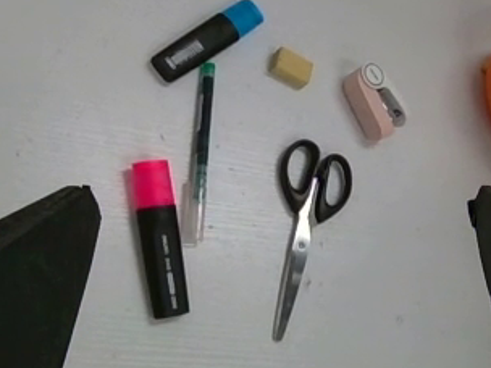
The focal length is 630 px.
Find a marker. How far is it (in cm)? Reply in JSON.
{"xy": [199, 173], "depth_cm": 45.6}
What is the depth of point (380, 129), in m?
0.543
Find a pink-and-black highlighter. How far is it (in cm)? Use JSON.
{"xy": [152, 202], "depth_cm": 41.8}
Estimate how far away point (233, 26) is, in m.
0.504
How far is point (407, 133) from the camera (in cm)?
58.9
